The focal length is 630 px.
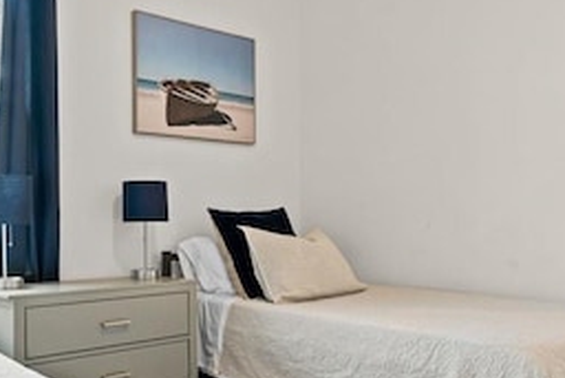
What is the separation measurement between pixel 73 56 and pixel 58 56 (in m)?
0.10

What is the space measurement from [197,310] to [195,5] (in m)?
1.66

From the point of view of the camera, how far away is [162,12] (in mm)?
3281

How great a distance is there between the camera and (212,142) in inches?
137

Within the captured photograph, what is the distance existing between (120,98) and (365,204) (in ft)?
4.79

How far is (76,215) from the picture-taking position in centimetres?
289

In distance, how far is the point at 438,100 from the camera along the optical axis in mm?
3288

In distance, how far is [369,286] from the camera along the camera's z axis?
338cm

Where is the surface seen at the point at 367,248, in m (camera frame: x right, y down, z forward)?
(0.46, 0.34, 3.57)

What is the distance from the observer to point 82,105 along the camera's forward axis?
294cm

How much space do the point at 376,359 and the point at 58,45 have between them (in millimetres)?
1959

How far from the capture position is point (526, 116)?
2953mm

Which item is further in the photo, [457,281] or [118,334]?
[457,281]

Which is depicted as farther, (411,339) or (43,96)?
(43,96)

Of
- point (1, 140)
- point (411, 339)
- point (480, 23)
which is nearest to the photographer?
point (411, 339)

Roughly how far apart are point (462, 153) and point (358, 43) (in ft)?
3.05

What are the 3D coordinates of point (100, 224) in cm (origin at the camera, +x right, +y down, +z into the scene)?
(-89, 18, 298)

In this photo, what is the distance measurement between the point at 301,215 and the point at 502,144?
1.32 metres

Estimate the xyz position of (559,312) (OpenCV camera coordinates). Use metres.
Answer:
(1.06, 0.48, 2.49)

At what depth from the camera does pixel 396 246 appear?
3432mm

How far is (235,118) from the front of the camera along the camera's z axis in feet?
11.8

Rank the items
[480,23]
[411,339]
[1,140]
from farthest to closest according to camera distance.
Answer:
1. [480,23]
2. [1,140]
3. [411,339]
